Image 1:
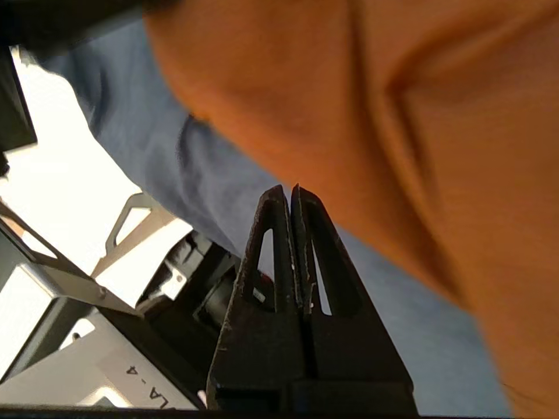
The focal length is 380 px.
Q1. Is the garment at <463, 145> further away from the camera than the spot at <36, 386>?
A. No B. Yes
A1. A. No

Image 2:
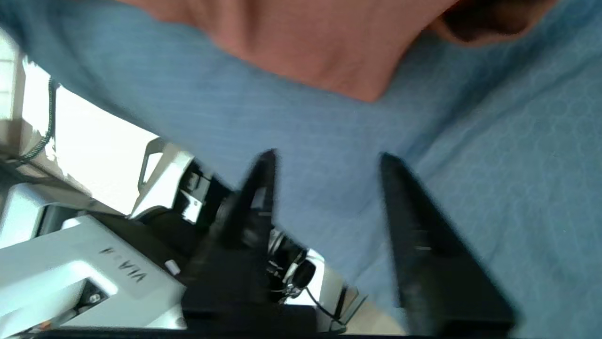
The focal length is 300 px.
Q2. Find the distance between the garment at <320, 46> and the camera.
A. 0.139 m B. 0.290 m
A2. A. 0.139 m

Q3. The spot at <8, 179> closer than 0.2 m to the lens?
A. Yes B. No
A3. B. No

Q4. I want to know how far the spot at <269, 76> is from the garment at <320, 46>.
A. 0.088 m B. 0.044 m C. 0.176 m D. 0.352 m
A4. B. 0.044 m

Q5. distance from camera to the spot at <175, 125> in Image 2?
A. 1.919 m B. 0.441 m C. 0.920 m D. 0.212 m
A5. D. 0.212 m

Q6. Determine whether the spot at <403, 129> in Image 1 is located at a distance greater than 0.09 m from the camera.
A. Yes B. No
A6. A. Yes

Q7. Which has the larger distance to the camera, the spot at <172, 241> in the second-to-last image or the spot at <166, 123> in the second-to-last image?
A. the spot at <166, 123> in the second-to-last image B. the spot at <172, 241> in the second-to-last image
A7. B. the spot at <172, 241> in the second-to-last image

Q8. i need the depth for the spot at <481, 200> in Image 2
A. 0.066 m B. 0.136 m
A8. B. 0.136 m

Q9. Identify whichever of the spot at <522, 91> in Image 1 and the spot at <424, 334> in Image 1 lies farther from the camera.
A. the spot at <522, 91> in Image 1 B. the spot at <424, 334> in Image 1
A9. B. the spot at <424, 334> in Image 1

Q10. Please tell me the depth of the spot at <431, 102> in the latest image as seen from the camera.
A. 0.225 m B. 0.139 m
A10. B. 0.139 m

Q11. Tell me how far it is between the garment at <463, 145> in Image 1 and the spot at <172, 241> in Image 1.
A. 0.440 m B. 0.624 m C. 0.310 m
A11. B. 0.624 m

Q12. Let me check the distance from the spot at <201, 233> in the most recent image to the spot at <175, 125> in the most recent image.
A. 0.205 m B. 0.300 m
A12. B. 0.300 m

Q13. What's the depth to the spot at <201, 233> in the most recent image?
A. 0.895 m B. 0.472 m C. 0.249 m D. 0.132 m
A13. B. 0.472 m

